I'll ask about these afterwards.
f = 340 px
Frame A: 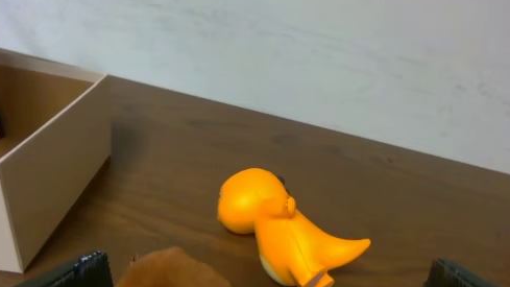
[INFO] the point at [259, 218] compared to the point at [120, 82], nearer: point at [259, 218]
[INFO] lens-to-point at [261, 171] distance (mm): 331
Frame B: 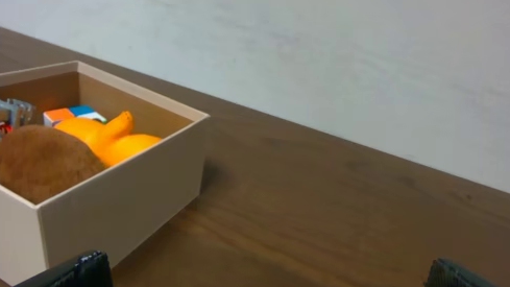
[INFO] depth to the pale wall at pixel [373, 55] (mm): 546
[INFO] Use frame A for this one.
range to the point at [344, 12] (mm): 535
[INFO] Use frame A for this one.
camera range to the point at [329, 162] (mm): 512
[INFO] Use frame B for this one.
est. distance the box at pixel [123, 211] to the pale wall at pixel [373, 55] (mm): 451
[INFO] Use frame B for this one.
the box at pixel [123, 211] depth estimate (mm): 267
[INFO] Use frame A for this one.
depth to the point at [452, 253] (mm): 380
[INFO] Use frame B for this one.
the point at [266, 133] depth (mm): 570
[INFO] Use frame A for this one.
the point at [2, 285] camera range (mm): 250
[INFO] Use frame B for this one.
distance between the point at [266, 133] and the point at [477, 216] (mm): 341
